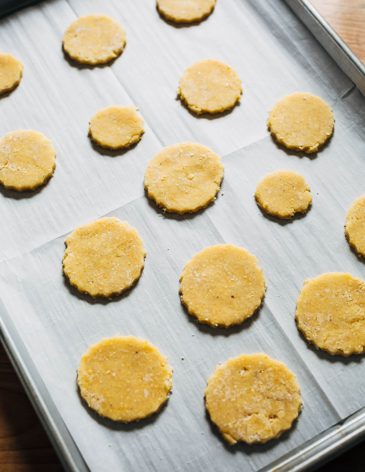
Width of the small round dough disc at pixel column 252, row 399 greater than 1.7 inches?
yes
